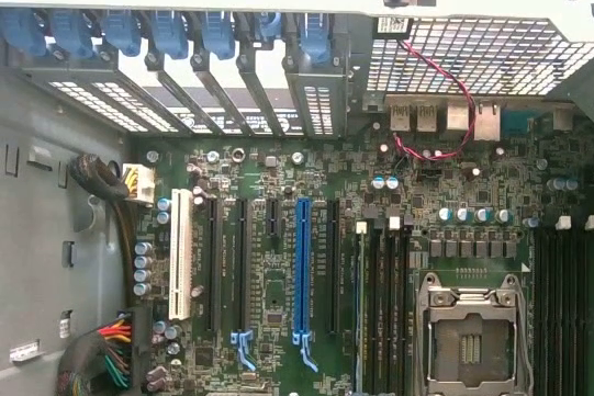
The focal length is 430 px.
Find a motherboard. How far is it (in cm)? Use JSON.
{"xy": [318, 273], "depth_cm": 30.1}
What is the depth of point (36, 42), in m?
0.18
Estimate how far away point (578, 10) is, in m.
0.17
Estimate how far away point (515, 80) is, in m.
0.25
